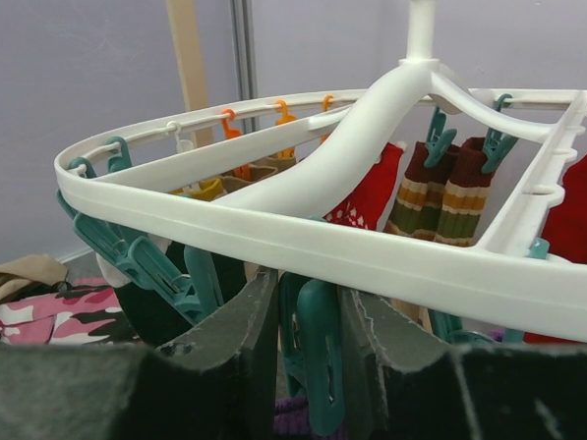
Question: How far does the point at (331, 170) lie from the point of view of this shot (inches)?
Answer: Roughly 7.1 in from the viewpoint.

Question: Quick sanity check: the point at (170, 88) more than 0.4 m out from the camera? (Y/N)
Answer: Y

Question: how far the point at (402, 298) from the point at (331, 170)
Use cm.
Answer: It comes to 8.6 cm.

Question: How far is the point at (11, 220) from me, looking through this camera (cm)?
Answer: Roughly 77.7 cm.

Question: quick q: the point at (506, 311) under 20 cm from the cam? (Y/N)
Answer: Y

